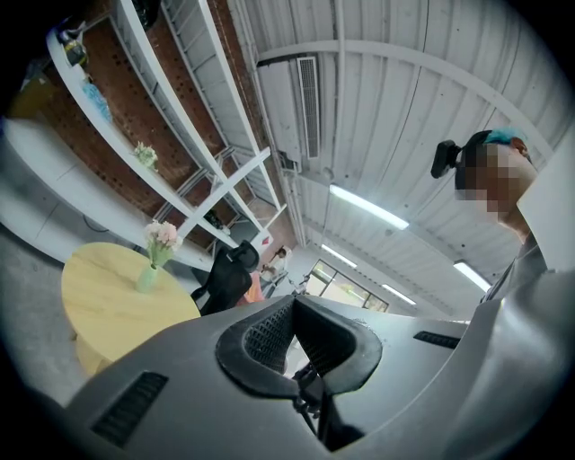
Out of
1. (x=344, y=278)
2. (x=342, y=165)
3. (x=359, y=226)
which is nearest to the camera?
(x=342, y=165)

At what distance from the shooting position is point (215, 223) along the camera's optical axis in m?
1.429

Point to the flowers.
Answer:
(162,236)

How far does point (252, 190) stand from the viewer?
220.9 centimetres

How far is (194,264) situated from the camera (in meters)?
1.233

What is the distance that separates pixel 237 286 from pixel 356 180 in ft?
7.000

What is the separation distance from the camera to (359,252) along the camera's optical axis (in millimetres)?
3530

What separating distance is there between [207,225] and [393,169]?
2248 millimetres

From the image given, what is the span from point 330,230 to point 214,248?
3.025 m

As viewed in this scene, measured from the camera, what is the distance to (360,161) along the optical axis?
1.653 metres

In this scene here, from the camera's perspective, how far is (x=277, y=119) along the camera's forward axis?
1.540m

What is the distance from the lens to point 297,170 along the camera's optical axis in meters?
2.273

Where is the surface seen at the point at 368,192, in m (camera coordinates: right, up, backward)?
(1.268, 0.583, -1.973)

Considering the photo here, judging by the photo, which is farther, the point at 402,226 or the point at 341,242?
the point at 341,242

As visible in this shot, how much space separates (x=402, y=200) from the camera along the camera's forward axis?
5.302 ft

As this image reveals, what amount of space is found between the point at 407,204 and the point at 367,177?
70.9 centimetres

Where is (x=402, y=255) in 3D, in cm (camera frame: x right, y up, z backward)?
(248.2, -59.3, -248.7)

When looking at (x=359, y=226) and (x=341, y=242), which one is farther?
(x=341, y=242)
